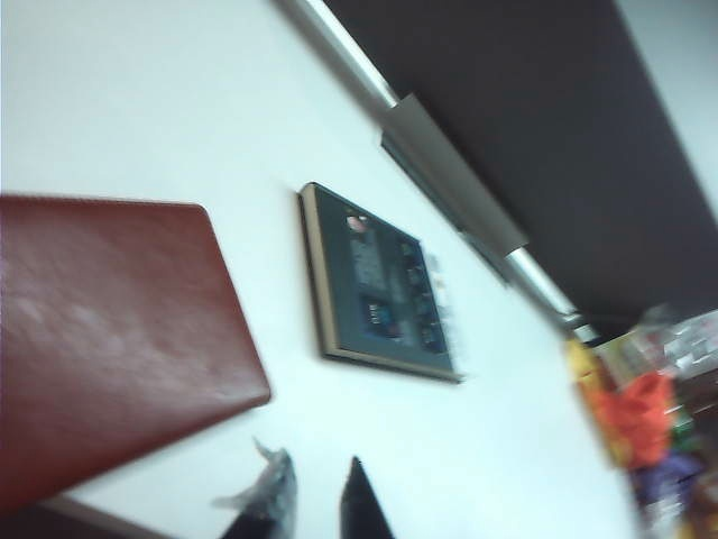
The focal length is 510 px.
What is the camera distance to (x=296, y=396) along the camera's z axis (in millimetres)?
394

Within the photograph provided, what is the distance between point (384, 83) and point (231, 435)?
26.24 inches

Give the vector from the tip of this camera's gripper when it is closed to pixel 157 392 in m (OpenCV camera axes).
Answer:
(-0.107, 0.029, 0.187)

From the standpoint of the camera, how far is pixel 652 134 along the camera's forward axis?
792 millimetres

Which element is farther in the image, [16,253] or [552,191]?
[552,191]

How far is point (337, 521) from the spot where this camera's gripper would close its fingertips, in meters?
0.316

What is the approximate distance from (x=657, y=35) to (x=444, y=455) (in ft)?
2.161

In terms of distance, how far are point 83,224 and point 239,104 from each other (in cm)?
25.2

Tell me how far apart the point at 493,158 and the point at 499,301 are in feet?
0.790

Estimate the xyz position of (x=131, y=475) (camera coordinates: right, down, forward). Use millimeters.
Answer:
(-127, 110, 275)

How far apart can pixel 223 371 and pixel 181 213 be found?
11.1cm

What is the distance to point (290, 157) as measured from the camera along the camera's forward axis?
528 mm

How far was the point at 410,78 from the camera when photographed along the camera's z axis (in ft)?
2.556

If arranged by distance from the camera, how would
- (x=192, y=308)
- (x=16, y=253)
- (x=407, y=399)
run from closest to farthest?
(x=16, y=253), (x=192, y=308), (x=407, y=399)

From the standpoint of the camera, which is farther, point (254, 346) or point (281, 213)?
point (281, 213)

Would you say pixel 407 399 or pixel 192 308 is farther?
pixel 407 399

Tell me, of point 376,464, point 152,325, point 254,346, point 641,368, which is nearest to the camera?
point 152,325

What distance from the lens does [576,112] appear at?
777 mm

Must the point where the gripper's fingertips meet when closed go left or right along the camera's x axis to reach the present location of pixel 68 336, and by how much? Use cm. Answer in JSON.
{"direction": "left", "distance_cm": 14.1}

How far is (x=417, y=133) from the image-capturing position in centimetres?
81.4

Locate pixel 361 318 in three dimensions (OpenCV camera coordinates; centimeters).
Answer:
(-0.6, 4.3, 46.6)

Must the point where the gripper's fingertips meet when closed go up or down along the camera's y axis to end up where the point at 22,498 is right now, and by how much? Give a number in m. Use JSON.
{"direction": "down", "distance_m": 0.059}

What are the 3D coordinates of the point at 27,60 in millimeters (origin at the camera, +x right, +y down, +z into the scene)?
(-219, -135, 326)

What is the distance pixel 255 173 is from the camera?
18.53 inches

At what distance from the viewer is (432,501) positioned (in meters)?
0.473

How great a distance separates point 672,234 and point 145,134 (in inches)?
35.68

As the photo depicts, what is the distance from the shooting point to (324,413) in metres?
0.411
